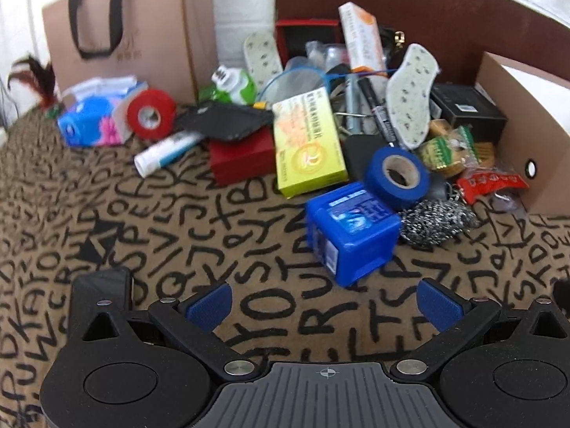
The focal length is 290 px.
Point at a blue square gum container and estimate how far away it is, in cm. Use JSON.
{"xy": [353, 231], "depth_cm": 20.4}
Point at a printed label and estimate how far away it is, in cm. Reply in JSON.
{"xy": [356, 212], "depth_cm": 21.6}
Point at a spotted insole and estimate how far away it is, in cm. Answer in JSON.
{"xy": [262, 59], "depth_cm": 44.5}
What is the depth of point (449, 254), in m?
0.256
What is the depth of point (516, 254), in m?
0.262
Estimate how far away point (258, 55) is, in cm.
44.6
